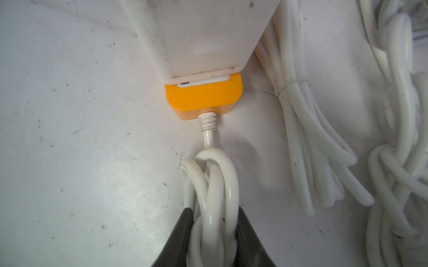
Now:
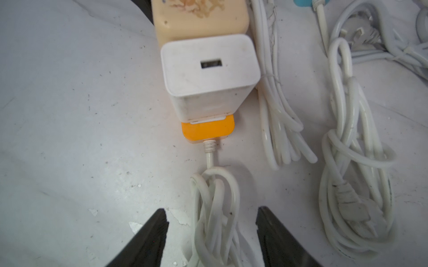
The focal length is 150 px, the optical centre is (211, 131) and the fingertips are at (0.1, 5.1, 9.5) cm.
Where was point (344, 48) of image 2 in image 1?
[406, 28]
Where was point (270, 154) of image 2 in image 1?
[303, 187]
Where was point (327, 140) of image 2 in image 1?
[378, 164]
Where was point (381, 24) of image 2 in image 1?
out of view
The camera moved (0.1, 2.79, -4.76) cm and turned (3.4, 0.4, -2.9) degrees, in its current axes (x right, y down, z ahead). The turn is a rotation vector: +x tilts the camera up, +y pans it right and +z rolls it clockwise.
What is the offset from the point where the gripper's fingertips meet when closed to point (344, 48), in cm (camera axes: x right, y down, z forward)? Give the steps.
Match in image 1: (406, 28)
Lens distortion: small
Without the rotation = (406, 28) rotated by (-3.4, -0.4, 2.9) degrees = (401, 51)
Shift in x = 401 − 344 = 57 px
Pixels from centre = 401 − 211 = 190 px
Depth = (focal length × move right − pixels from centre × move ahead) ÷ shift = (150 × 0.1 − 190 × (-4.76)) ÷ 57 = (15 − (-904.4)) ÷ 57 = 919.4 ÷ 57 = 16.1 cm
Right of the camera ≈ 14.3 cm
Down from the camera ≈ -8.4 cm
Offset = (right, down, depth) − fingertips = (14.3, -8.4, 16.1) − (0.1, 5.1, 9.5) = (14.2, -13.5, 6.6) cm
Would the fingertips close on that exact spot? no
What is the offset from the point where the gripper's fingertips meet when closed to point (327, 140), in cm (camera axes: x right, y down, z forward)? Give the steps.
Match in image 1: (378, 164)
Lens distortion: small
Without the rotation = (378, 164) rotated by (-3.4, -0.4, 2.9) degrees = (376, 182)
Shift in x = 376 − 327 = 49 px
Pixels from centre = 376 − 211 = 165 px
Depth = (focal length × move right − pixels from centre × move ahead) ÷ shift = (150 × 0.1 − 165 × (-4.76)) ÷ 49 = (15 − (-785.4)) ÷ 49 = 800.4 ÷ 49 = 16.3 cm
Right of the camera = (x − centre x) × depth ÷ focal length = (327 − 211) × 16.3 ÷ 150 = 12.6 cm
Down from the camera = (y − centre y) × depth ÷ focal length = (140 − 131) × 16.3 ÷ 150 = 1.0 cm
Offset = (right, down, depth) − fingertips = (12.6, 1.0, 16.3) − (0.1, 5.1, 9.5) = (12.5, -4.1, 6.8) cm
Would the fingertips close on that exact spot? no
